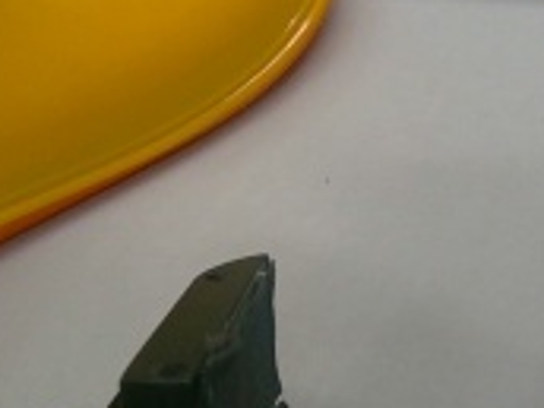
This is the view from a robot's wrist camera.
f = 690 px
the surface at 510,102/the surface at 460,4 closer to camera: The surface at 510,102.
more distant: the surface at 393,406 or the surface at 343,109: The surface at 343,109.
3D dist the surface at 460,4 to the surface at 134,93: 86 millimetres.
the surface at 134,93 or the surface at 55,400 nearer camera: The surface at 55,400.
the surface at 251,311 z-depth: 87 millimetres.
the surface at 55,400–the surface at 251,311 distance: 67 millimetres.
